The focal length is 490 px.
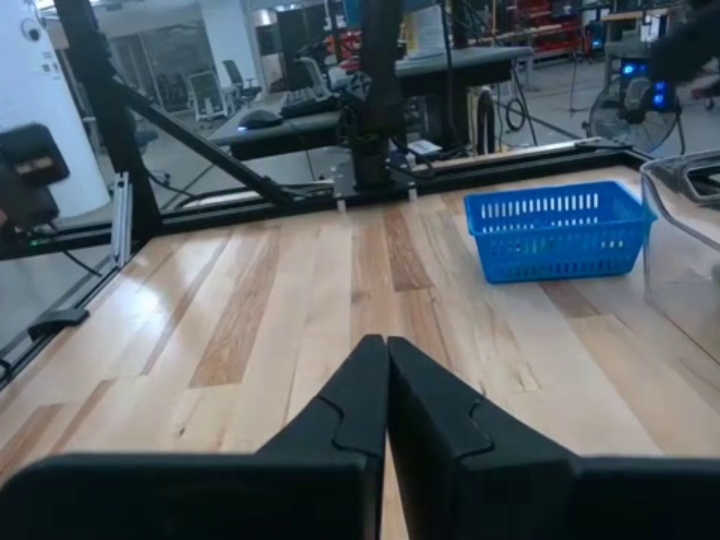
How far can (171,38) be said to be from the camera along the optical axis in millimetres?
3735

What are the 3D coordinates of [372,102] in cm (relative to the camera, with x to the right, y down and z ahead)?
(1.6, -22.8, 66.5)

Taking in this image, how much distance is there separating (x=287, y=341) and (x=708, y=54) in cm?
35.6

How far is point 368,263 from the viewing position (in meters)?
0.553

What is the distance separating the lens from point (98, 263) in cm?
73.5

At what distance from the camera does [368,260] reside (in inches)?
22.09

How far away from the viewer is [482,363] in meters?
0.361

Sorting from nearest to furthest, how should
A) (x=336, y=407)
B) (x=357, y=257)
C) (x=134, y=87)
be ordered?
(x=336, y=407) → (x=357, y=257) → (x=134, y=87)

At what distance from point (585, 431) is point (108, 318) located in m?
0.475

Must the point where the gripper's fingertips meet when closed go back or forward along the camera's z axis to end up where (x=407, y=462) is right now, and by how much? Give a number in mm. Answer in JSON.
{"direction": "back", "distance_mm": 28}

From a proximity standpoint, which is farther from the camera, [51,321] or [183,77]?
[183,77]

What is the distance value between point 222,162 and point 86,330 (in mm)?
329

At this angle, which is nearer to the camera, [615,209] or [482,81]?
[615,209]

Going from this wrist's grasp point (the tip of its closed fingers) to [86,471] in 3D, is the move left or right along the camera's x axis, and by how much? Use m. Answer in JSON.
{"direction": "left", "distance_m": 0.025}

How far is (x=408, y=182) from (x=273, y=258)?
0.252 m

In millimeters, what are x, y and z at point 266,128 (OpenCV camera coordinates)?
(-227, -340, 1159)

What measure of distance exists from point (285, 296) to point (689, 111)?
444.9cm

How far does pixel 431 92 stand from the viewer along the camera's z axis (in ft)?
3.691

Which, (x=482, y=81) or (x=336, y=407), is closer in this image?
(x=336, y=407)

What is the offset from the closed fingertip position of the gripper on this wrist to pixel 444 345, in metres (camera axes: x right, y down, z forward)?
(0.061, 0.041, 0.279)

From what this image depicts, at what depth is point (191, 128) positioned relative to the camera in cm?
71.6

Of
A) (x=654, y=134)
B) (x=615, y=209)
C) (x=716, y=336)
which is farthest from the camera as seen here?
(x=654, y=134)

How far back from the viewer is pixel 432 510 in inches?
2.69

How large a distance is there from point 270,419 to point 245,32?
4.137 metres

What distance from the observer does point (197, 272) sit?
60.7cm

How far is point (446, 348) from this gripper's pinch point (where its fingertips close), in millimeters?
286

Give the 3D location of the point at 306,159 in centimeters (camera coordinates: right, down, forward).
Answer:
(-12.9, -26.3, 115.7)
